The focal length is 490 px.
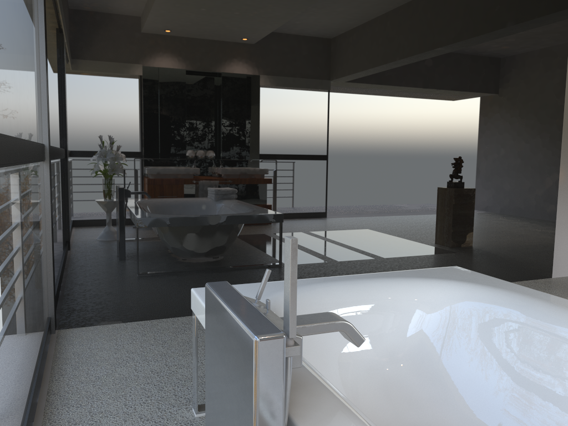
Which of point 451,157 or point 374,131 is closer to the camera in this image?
point 374,131

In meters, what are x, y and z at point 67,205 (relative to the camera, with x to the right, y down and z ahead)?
(-1.25, -0.01, 2.84)

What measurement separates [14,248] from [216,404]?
7.79 feet

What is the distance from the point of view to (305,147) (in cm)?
336

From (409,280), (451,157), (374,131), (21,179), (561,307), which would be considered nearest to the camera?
(561,307)

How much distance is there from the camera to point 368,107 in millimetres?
3506

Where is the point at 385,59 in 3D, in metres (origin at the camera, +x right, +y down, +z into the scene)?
(0.73, -1.07, 3.52)

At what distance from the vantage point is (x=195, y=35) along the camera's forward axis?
3.01 m

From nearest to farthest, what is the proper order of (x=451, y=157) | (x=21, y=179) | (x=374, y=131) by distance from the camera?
(x=21, y=179) → (x=374, y=131) → (x=451, y=157)

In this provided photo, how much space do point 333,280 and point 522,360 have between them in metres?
0.77

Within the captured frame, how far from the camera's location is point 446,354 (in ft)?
6.57

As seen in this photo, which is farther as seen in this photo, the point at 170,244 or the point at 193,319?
the point at 170,244

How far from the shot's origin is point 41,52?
8.73 feet

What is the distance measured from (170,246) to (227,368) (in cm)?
213

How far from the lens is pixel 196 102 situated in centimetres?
306

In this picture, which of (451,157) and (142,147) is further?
(451,157)

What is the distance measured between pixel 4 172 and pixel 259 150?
1510mm

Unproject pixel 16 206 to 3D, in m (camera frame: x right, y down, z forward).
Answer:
(-1.66, -0.01, 3.06)

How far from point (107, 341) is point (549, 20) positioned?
13.5 feet

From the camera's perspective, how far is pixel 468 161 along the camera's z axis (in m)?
3.89

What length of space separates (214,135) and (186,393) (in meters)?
1.60

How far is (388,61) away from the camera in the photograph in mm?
3532

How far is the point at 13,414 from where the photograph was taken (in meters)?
2.43
